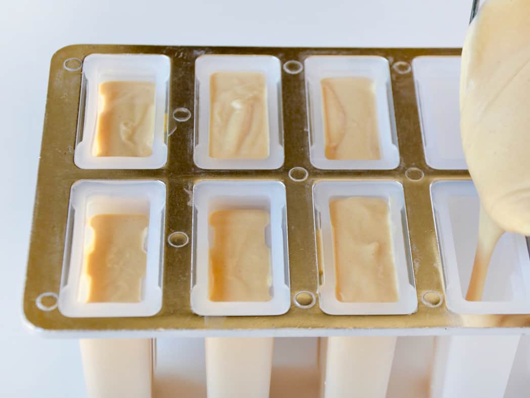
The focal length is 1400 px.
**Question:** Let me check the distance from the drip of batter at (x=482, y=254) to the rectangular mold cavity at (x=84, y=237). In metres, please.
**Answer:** Best guess: 0.134 metres.

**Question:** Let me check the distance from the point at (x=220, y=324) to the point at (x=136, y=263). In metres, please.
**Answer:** Best guess: 0.042 metres.

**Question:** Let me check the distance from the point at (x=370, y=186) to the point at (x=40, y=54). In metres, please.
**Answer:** Best guess: 0.206 metres.

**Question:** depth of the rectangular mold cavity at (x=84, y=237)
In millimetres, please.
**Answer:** Maybe 469 millimetres.

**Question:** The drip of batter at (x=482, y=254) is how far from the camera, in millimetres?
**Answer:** Approximately 470 millimetres.

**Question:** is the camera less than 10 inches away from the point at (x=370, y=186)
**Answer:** Nope

